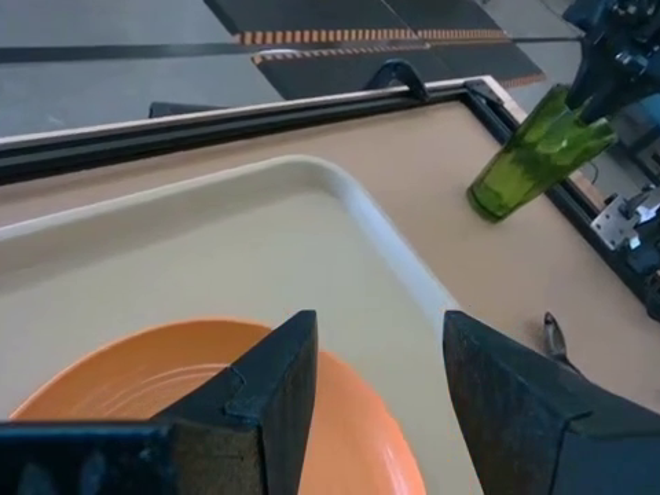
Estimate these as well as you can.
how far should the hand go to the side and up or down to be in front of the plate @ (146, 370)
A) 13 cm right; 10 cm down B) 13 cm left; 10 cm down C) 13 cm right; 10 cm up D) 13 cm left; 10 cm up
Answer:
B) 13 cm left; 10 cm down
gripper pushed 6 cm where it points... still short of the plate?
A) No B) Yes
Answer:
B) Yes
